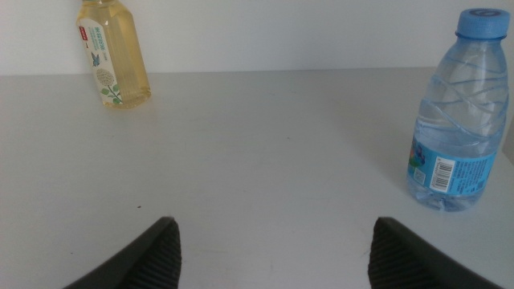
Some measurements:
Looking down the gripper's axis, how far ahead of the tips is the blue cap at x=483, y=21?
6.3 inches
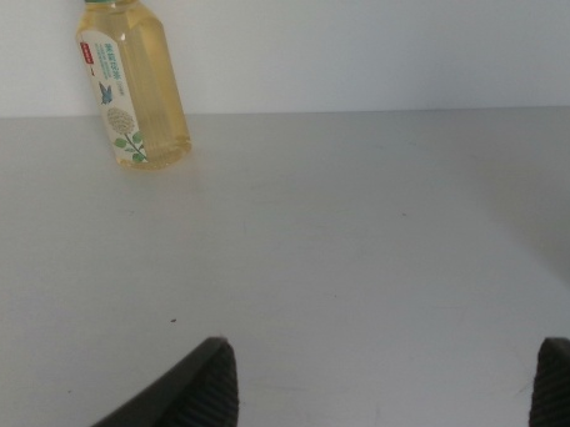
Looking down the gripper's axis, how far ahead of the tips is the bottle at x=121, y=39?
15.4 inches
